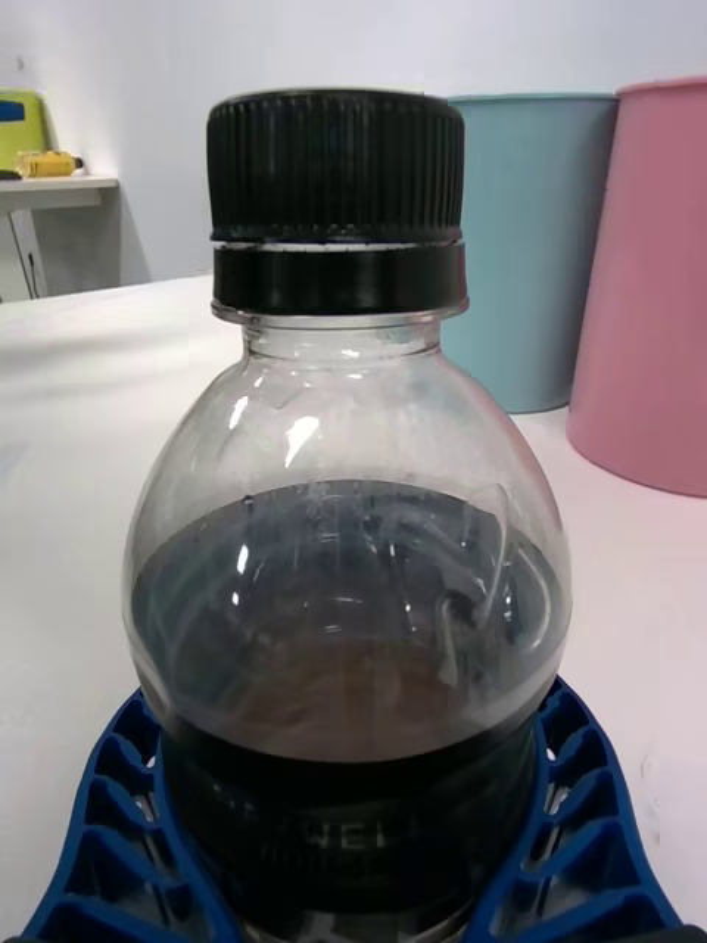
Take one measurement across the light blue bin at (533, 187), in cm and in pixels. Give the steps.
Real size: about 21.8 cm
Opposite edges: (520, 412), (535, 95)
Apparent size = sqrt((535 - 520)^2 + (412 - 95)^2) = 317 px
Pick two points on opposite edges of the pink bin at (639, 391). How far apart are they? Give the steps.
Real size: about 22.5 cm
Opposite edges: (637, 87), (637, 481)
Apparent size = 481 - 87 = 394 px
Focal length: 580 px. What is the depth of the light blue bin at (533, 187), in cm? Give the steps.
Depth = focal length * real size / apparent size = 580 * 21.8 / 317 = 39.9 cm
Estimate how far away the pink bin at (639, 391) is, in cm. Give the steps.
Depth = focal length * real size / apparent size = 580 * 22.5 / 394 = 33.1 cm
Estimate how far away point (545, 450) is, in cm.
41.5
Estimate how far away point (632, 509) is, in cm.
34.9
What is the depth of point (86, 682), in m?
0.237
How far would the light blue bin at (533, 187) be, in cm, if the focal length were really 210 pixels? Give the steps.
Depth = focal length * real size / apparent size = 210 * 21.8 / 317 = 14.4 cm
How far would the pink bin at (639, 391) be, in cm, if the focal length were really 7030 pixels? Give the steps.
Depth = focal length * real size / apparent size = 7030 * 22.5 / 394 = 401.5 cm
